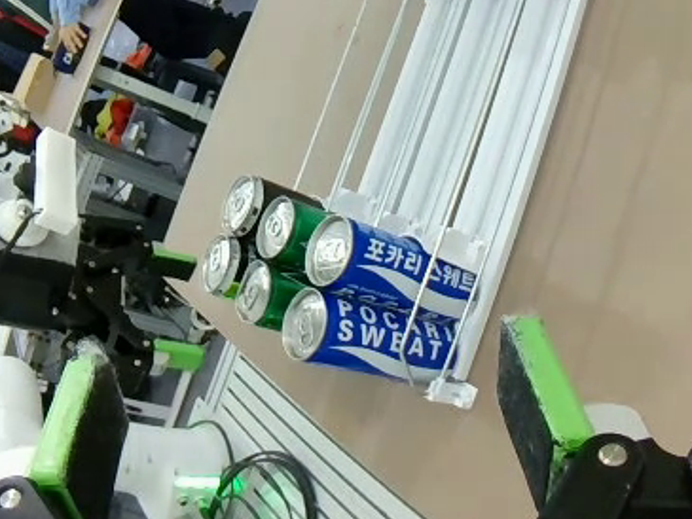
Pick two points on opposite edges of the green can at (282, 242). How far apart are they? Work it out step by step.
Physical size ≈ 5.3 cm
Endpoints: (273, 265), (299, 202)
Apparent size = √((299 - 273)² + (265 - 202)²) = 68 px
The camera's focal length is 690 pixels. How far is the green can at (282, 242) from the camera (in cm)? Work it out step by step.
Depth = focal length × physical size / apparent size = 690 × 5.3 / 68 = 53.8 cm
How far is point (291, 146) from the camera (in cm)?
87.0
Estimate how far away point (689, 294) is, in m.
0.40
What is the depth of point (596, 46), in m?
0.53
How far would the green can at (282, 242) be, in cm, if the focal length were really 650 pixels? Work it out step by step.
Depth = focal length × physical size / apparent size = 650 × 5.3 / 68 = 50.7 cm
